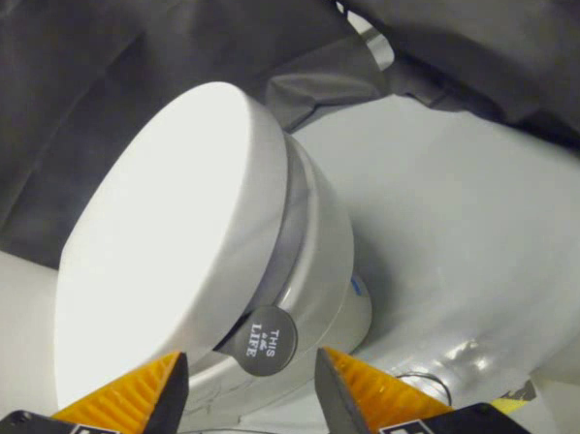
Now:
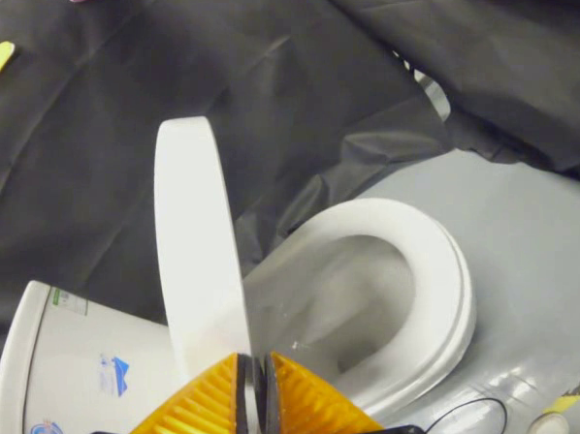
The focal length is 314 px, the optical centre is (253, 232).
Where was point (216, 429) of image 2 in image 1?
on the gripper
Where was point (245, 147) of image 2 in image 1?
[158, 89]
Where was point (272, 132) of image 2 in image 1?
[187, 73]
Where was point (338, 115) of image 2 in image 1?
[260, 56]
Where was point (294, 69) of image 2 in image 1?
[214, 9]
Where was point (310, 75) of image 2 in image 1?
[231, 15]
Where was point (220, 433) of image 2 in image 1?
on the gripper
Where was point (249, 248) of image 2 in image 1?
hidden
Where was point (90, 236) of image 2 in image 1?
[4, 184]
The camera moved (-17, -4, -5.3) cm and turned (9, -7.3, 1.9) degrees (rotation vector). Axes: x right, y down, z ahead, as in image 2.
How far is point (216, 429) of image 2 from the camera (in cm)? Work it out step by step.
Same point in image 1: it moves with the camera, so can't triangulate
Estimated depth ≈ 8.1 cm
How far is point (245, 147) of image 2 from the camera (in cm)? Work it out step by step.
Same point in image 1: (158, 89)
Lens distortion: too large to triangulate
Estimated depth ≈ 100.3 cm
